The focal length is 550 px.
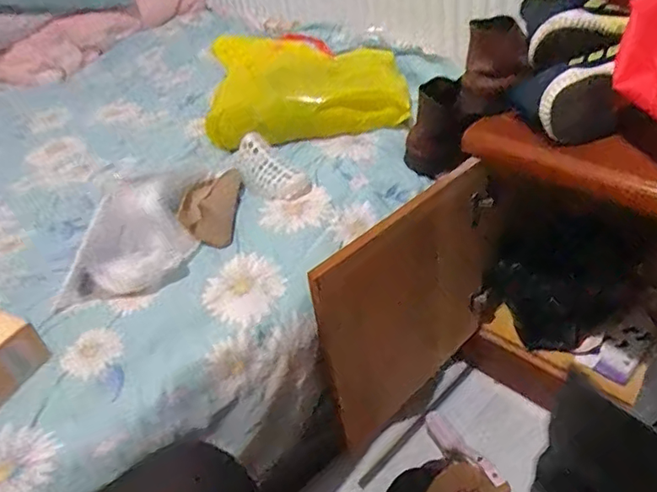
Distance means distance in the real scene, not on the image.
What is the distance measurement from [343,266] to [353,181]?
17.7 centimetres

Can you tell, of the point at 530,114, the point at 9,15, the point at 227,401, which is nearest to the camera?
the point at 227,401

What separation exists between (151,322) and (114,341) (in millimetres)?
45

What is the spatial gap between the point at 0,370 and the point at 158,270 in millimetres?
193

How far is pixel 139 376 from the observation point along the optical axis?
0.633m

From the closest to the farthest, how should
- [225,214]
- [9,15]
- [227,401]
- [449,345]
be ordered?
1. [227,401]
2. [225,214]
3. [449,345]
4. [9,15]

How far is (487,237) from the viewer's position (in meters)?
0.868

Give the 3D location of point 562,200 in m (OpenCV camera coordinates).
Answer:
(0.364, -0.071, 0.822)

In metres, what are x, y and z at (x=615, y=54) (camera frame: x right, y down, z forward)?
(0.374, -0.251, 0.686)

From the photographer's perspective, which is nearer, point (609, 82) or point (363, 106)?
point (609, 82)

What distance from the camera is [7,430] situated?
0.587m

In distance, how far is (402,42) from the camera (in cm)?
110.7

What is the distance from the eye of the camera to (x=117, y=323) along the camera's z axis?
0.678 metres

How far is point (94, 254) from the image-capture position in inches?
28.81

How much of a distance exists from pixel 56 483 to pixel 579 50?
816 millimetres

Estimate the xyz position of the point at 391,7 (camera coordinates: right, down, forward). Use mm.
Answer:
(127, -477, 1082)

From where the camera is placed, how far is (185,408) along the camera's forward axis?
620mm

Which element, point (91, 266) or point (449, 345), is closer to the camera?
point (91, 266)

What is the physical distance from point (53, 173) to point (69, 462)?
1.973ft

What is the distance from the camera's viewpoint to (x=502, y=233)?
869mm

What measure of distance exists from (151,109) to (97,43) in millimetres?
520

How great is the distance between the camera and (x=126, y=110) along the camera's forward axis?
3.777 ft
